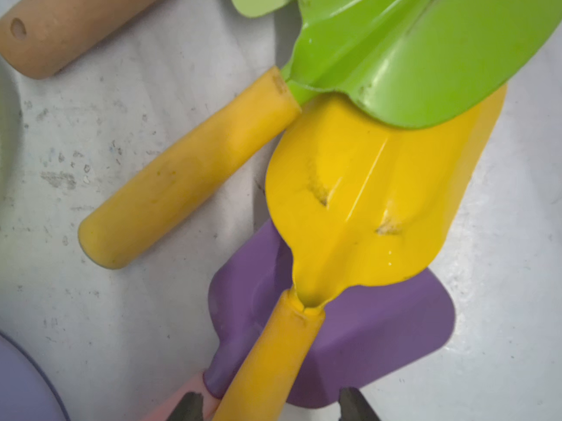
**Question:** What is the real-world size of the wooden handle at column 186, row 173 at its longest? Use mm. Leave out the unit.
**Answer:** 95

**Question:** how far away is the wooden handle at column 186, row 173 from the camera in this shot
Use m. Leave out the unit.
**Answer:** 0.102

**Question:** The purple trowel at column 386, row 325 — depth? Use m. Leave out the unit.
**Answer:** 0.113

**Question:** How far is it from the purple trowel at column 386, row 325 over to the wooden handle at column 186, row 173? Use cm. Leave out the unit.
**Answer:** 9.2

